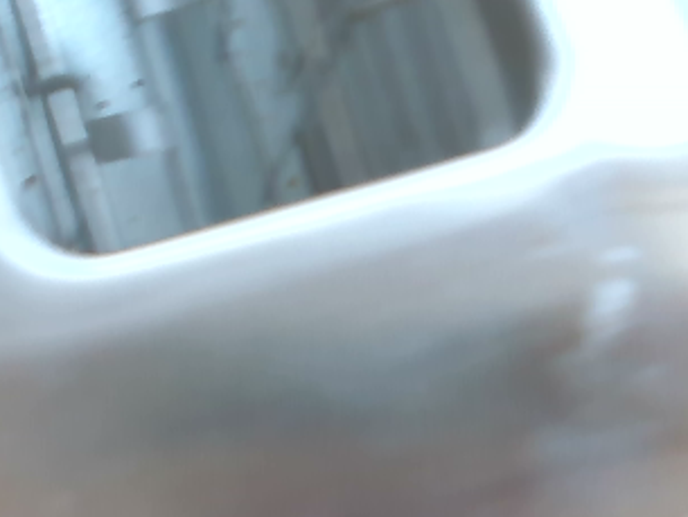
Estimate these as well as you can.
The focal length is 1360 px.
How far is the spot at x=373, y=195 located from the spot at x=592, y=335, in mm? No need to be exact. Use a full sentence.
The segment joining the spot at x=373, y=195 and the spot at x=592, y=335 has a length of 17 mm.

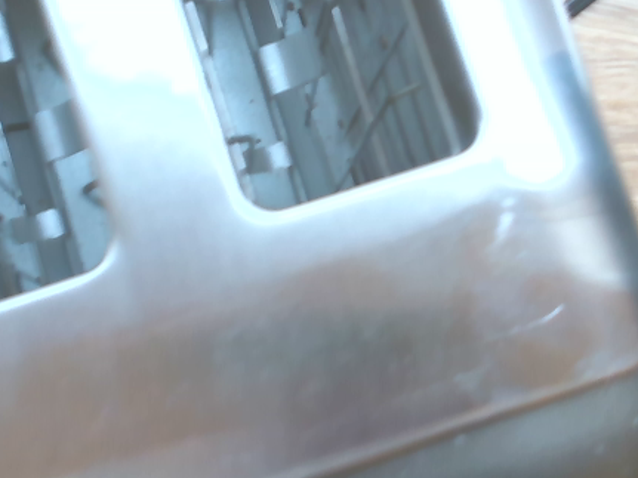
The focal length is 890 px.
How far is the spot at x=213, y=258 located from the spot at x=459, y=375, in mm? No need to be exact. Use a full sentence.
The segment joining the spot at x=213, y=258 and the spot at x=459, y=375 has a length of 39 mm.

